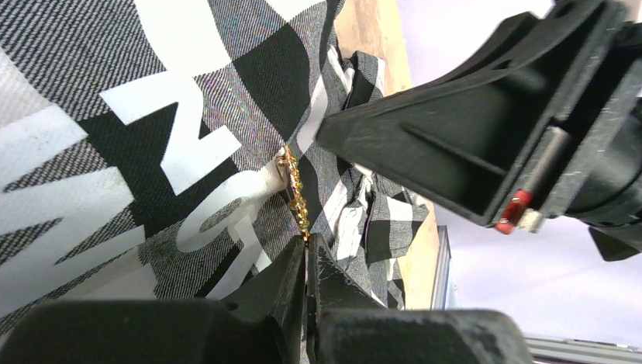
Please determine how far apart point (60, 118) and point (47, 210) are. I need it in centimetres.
Roughly 2.2 centimetres

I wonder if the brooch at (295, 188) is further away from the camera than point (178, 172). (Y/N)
Y

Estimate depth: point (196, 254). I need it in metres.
Roughly 0.120 metres

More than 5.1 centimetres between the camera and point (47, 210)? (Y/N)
Y

